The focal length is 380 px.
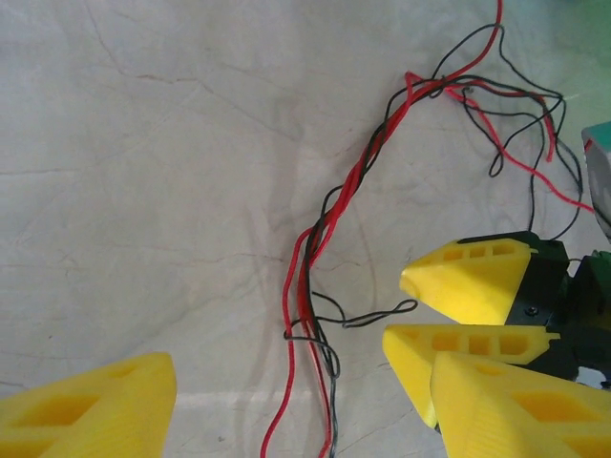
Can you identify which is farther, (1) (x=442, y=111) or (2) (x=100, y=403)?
(1) (x=442, y=111)

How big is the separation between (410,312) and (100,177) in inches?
7.70

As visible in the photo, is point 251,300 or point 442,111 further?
point 442,111

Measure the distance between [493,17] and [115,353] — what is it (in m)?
0.33

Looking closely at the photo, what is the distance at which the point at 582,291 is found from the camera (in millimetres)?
162

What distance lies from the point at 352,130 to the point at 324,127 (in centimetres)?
2.0

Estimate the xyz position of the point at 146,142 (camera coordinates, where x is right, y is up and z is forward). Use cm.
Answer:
(-7.3, 4.2, 17.8)

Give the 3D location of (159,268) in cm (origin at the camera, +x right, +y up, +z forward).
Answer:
(-6.8, -1.9, 18.0)

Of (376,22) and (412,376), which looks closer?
(412,376)

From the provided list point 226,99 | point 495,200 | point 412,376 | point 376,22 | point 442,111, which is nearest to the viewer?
point 412,376

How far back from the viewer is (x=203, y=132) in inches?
7.45

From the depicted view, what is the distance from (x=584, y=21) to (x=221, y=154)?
350 mm

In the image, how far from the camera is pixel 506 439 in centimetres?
6.2

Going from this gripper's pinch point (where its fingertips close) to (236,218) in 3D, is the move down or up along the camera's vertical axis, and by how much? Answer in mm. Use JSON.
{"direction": "up", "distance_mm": 42}

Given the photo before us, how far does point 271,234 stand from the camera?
20.5cm

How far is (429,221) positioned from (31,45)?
234 mm

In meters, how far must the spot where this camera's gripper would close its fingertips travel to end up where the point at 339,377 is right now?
0.14

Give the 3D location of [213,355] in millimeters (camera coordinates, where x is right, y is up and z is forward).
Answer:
(-44, -64, 191)

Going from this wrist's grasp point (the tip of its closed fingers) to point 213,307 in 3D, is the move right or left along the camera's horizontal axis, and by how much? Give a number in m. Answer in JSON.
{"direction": "left", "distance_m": 0.045}

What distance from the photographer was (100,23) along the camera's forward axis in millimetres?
169

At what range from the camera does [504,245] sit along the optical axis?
0.612 feet

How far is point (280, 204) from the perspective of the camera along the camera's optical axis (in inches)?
8.14

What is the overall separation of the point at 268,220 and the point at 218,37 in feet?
0.32

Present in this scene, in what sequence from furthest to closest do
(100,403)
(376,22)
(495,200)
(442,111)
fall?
(495,200) → (442,111) → (376,22) → (100,403)

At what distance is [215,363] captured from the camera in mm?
192

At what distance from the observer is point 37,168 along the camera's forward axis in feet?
0.52

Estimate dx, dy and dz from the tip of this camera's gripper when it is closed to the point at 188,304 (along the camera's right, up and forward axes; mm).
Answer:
(-56, -2, 93)
